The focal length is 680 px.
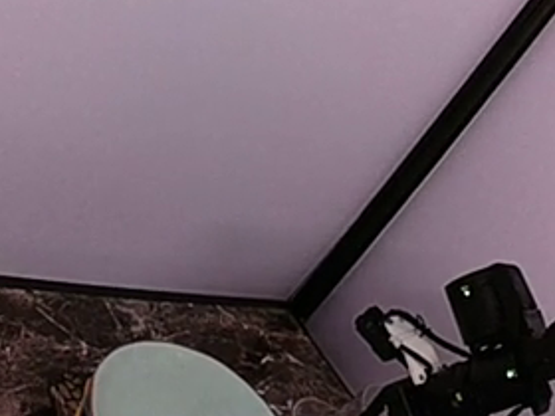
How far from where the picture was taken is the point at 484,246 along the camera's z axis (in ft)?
2.87

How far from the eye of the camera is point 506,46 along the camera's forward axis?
0.87 m

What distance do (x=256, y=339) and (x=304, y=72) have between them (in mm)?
347

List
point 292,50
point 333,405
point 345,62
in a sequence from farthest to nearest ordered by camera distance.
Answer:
1. point 333,405
2. point 345,62
3. point 292,50

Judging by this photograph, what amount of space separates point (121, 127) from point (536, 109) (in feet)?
1.75

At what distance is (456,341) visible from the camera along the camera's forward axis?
880mm

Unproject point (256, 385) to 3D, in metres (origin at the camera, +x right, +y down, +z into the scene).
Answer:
(-0.026, 0.208, 0.782)

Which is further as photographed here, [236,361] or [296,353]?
[296,353]

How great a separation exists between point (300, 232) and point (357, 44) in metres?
0.29

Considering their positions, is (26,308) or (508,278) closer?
(508,278)

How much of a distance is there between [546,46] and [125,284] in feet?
2.06

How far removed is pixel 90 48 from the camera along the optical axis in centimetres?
57.5

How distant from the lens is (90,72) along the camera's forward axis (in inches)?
23.24

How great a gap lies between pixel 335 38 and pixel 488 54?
278 millimetres

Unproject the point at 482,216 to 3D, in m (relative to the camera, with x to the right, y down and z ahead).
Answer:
(0.274, 0.013, 0.881)

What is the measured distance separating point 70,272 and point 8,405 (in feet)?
0.72

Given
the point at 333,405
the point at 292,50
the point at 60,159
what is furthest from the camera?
the point at 333,405

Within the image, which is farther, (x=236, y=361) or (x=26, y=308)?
(x=236, y=361)

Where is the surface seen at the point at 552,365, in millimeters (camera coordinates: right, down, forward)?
(223, 131, 517)

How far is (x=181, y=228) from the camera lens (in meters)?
0.80

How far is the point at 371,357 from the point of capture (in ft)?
3.15

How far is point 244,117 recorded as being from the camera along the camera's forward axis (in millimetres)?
730

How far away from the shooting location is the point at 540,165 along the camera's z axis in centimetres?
83.6
